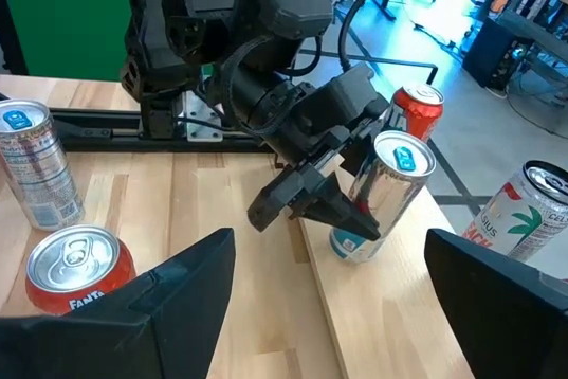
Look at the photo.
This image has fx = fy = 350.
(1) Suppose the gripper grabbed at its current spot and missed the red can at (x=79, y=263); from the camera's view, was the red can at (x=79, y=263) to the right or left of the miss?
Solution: Left
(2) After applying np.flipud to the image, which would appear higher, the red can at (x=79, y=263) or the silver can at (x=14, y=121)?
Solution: The red can
